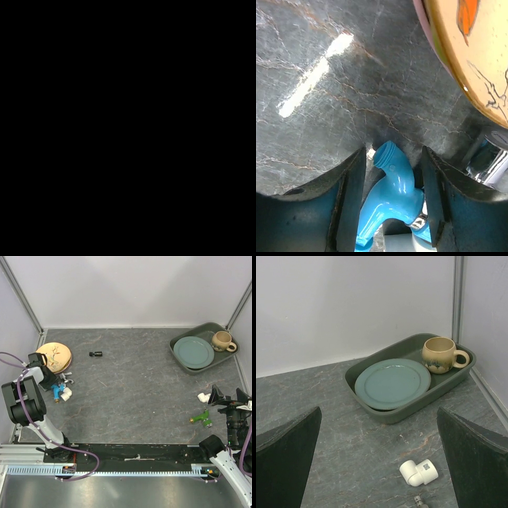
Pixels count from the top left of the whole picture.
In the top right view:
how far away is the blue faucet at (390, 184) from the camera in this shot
Somewhere near 146 mm.
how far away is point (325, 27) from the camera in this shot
Somewhere near 117 mm.
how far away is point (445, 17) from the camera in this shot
Somewhere near 72 mm.
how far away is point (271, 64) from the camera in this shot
Somewhere near 123 mm.
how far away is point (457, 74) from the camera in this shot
Somewhere near 79 mm.
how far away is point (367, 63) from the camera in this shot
Somewhere near 126 mm.
